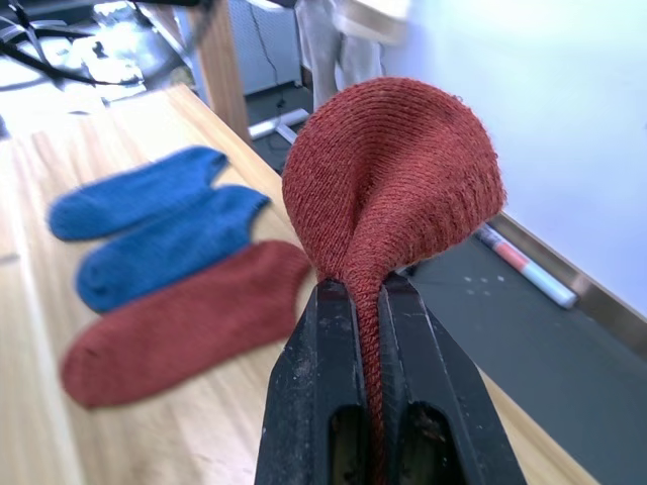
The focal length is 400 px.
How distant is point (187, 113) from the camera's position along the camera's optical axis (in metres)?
0.504

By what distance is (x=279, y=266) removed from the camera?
0.325 metres

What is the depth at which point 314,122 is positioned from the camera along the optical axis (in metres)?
0.100

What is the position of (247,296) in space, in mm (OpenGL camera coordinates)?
(-58, -45, -310)

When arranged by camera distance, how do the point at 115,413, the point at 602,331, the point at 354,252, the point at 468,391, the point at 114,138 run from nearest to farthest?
the point at 468,391
the point at 354,252
the point at 115,413
the point at 114,138
the point at 602,331

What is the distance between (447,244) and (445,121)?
3.1 centimetres

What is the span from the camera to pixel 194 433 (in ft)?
0.871

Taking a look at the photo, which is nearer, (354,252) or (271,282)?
(354,252)

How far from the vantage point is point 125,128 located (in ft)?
1.586

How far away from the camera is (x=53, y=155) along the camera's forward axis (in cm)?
45.5

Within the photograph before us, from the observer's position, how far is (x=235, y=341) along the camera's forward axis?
11.63 inches

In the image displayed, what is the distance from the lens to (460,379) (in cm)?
6.3

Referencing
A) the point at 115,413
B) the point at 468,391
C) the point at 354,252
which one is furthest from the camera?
the point at 115,413

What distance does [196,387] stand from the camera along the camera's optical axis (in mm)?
283

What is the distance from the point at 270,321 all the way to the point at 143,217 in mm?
171

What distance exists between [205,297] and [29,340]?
0.141 meters

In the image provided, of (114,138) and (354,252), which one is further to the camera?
(114,138)

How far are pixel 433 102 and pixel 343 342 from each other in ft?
0.215

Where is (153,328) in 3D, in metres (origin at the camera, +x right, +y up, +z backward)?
(-0.124, -0.066, -0.289)

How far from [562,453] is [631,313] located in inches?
36.49

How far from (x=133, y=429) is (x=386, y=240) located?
0.860 feet

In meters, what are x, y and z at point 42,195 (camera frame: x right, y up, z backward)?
(-0.293, 0.047, -0.411)

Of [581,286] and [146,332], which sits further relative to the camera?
[581,286]
